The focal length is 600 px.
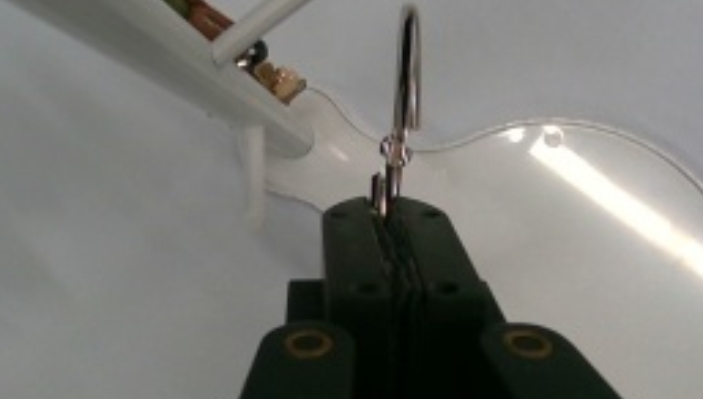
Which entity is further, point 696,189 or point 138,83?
point 138,83

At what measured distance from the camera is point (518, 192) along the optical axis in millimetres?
288

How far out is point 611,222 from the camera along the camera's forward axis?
0.917 feet

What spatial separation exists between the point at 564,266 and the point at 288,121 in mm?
144

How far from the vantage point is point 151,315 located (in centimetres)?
32.3

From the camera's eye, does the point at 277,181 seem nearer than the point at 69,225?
Yes

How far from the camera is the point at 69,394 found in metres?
0.329

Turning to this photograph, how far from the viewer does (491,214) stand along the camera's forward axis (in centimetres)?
28.8

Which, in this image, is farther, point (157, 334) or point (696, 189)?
point (157, 334)

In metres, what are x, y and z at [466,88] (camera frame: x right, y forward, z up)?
(0.057, 0.301, 0.055)

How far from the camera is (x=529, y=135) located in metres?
0.291

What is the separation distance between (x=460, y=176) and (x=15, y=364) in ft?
0.905

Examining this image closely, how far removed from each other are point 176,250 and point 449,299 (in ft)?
0.874

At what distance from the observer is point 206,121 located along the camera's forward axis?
1.070ft

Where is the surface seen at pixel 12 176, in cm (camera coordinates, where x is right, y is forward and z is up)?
(-20.2, 34.6, 1.4)

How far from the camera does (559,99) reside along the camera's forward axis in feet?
0.958

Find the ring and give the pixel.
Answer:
(408, 77)

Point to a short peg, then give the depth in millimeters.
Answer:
[280, 9], 156 millimeters

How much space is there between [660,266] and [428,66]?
14.5 centimetres
